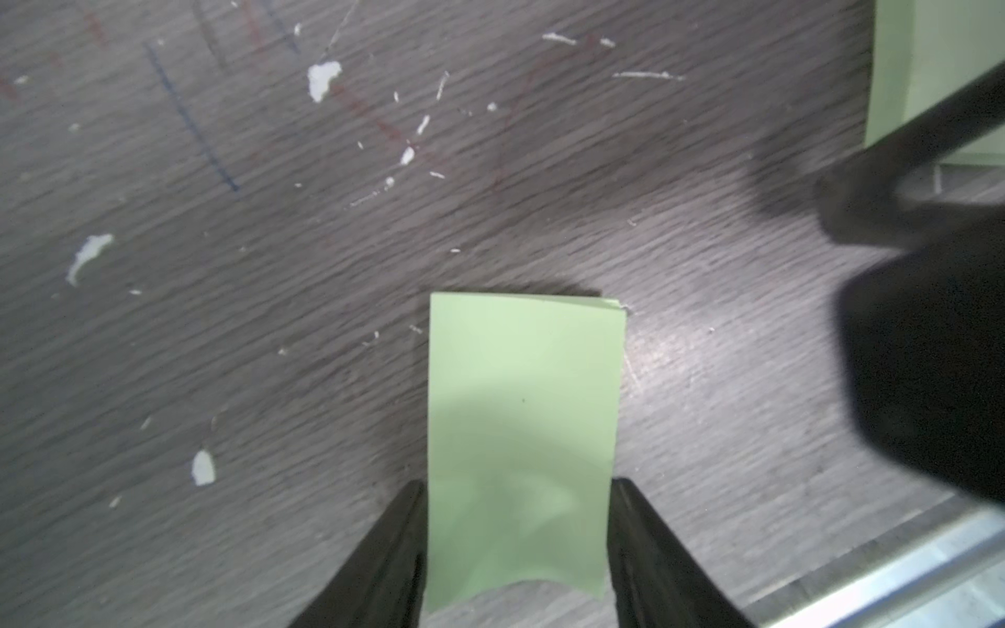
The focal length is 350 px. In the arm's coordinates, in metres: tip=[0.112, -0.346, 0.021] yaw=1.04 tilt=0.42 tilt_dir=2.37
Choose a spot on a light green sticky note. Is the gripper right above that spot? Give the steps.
Light green sticky note: at (525, 356)
Going straight down, the gripper lands at: (512, 500)
Gap right in the picture ≈ 0.003 m
Gap up in the picture ≈ 0.039 m
Picture right, in the arm's axes = (cos(yaw), sin(yaw)) = (cos(1.04), sin(1.04)) = (0.506, 0.862)
Picture up, in the arm's axes = (-sin(yaw), cos(yaw)) = (-0.862, 0.506)
Move = gap right × picture right + gap up × picture up = 0.003 × (0.506, 0.862) + 0.039 × (-0.862, 0.506) = (-0.032, 0.022) m
Target = tip + move = (0.112, -0.346) + (-0.032, 0.022) = (0.080, -0.324) m
Distance to move = √((-0.032)² + 0.022²) = 0.039 m
Lined up (within 0.02 m)? 0.039 ≥ 0.02, so no
